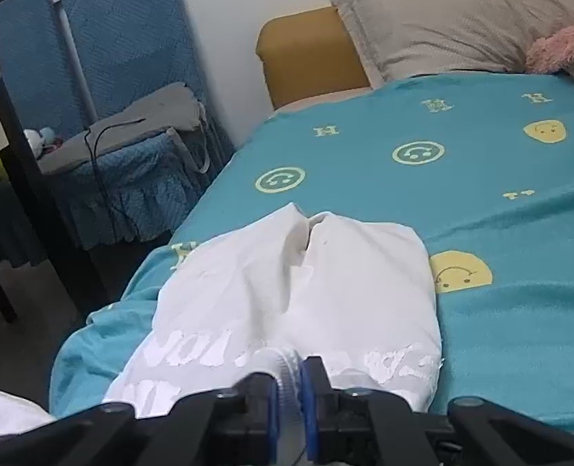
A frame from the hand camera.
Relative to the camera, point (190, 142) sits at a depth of 1141mm.
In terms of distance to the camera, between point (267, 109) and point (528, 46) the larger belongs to point (267, 109).
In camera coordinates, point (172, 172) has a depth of 1090mm.
